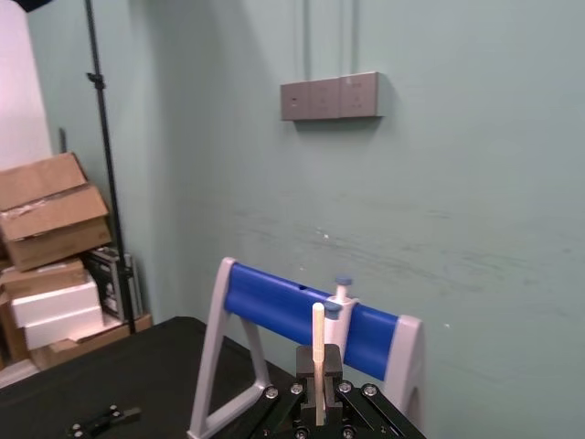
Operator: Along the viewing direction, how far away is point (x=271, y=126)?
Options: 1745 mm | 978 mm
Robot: 978 mm
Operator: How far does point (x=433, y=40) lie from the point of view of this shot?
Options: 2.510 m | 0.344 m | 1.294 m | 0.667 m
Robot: 0.667 m
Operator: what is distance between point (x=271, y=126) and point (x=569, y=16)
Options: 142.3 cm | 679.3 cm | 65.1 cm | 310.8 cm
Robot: 65.1 cm
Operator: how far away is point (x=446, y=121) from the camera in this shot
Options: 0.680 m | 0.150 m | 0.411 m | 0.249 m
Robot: 0.680 m
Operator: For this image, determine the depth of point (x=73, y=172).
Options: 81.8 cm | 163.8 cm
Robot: 163.8 cm
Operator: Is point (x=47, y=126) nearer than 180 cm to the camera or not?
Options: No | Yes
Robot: No
